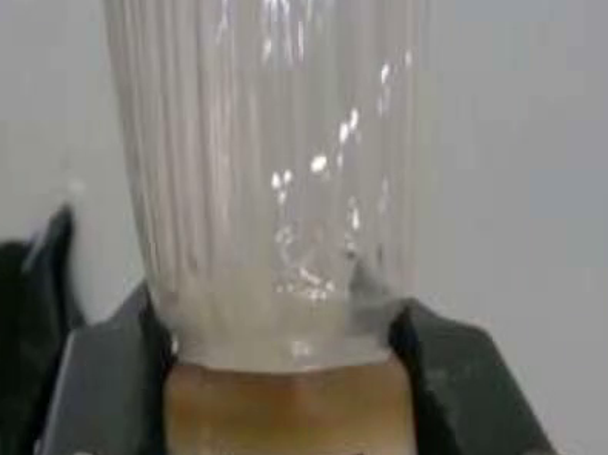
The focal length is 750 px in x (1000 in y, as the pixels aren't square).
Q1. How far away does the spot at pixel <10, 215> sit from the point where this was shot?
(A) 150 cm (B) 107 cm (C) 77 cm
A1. (A)

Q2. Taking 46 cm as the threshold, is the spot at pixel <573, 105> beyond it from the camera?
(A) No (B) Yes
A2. (B)

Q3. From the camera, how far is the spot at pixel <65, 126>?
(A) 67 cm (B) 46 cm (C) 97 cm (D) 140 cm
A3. (D)

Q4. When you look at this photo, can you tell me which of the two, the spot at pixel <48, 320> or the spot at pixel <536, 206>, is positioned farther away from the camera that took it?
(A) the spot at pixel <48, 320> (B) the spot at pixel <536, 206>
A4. (A)

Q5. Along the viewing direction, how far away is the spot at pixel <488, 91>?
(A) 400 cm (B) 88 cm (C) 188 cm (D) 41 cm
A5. (B)

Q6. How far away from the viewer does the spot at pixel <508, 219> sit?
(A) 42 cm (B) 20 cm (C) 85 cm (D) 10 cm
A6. (C)

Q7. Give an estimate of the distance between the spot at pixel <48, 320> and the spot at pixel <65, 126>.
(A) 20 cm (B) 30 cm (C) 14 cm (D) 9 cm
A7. (B)

